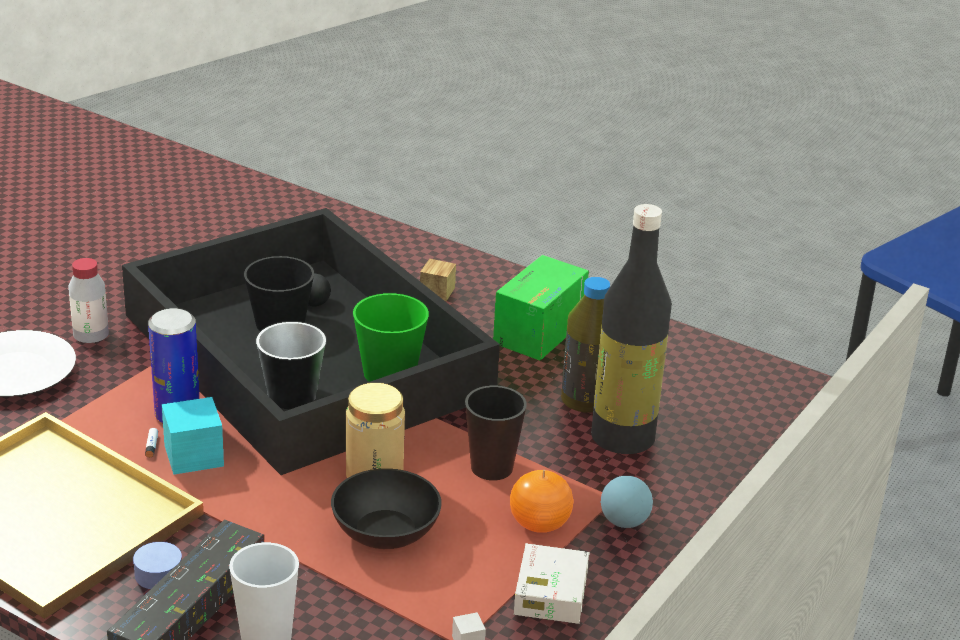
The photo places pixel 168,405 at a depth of 1.9m.
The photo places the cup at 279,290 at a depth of 2.1m.
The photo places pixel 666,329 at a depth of 1.9m.
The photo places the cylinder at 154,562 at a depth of 1.7m.
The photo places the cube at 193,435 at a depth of 1.8m.
